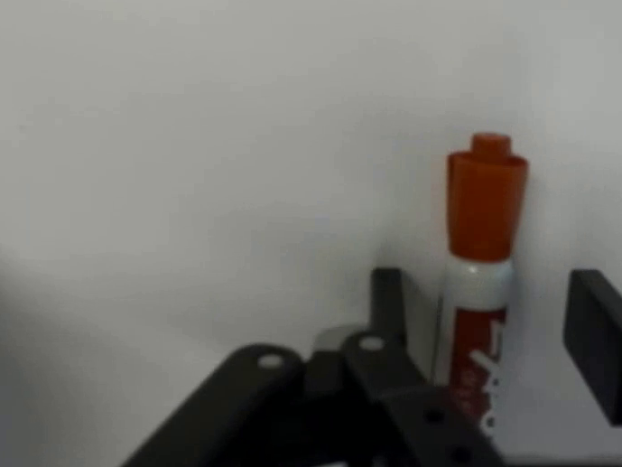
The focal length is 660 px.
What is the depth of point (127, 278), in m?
0.161
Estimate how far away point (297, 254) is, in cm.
16.5
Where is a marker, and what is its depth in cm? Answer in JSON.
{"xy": [485, 169], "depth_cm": 14.9}
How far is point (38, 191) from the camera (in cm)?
15.2
